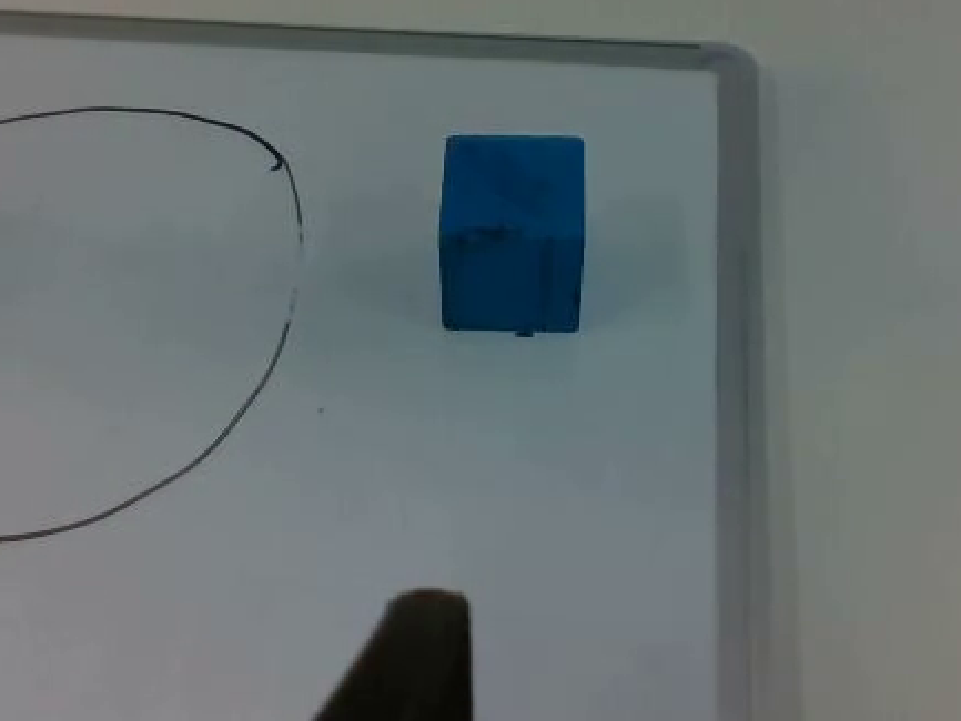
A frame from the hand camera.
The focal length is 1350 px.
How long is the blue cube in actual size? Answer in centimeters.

about 6.9 cm

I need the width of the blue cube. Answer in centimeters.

about 4.8 cm

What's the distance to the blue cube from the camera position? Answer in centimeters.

about 44.6 cm

